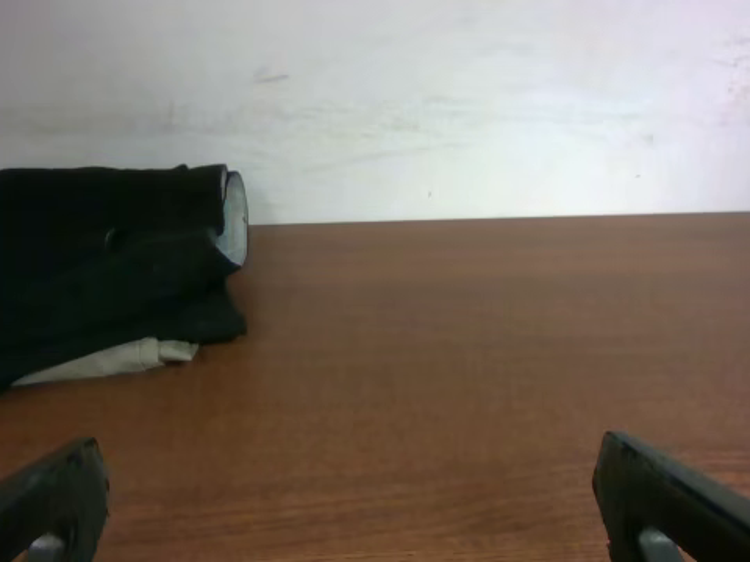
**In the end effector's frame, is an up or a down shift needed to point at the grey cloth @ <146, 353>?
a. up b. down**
b

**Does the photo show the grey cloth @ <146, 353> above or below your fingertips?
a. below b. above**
b

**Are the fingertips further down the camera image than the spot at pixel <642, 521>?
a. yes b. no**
b

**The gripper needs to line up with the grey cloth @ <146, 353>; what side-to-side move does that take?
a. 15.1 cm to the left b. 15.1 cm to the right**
a

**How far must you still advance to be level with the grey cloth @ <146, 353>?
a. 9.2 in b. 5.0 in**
a

